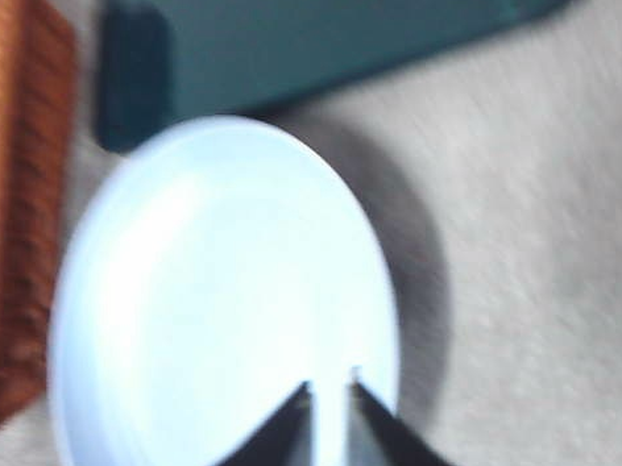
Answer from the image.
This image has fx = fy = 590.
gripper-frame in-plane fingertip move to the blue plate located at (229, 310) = Left 4.7 cm, down 4.0 cm
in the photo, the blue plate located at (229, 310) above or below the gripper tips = Above
